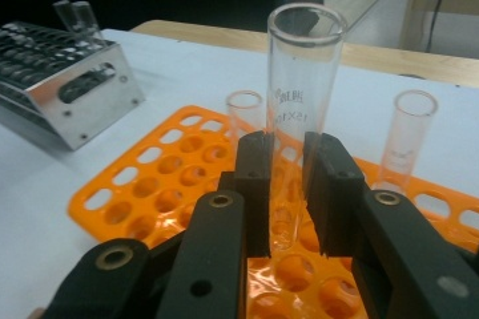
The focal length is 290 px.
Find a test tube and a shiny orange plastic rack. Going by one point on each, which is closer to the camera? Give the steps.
Test tube: at (415, 103), depth ≈ 11.0 cm
Shiny orange plastic rack: at (133, 202), depth ≈ 18.0 cm
Comparison: 11.0 < 18.0
Closer: test tube
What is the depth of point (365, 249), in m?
0.08
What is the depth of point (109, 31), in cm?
54.9
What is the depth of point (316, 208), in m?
0.09
